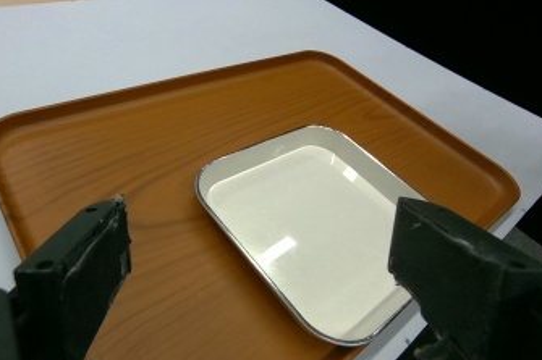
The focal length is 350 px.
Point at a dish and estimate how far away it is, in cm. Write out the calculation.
Location: (303, 230)
Edge pixels: (262, 142), (402, 309)
Size in the image = sqrt((402 - 262)^2 + (309 - 142)^2) = 218 px
True size ≈ 15.2 cm
Distance from the camera = focal length * true size / size in the image = 350 * 15.2 / 218 = 24.4 cm
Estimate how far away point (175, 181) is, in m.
0.254
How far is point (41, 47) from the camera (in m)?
0.345
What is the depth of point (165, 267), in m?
0.208
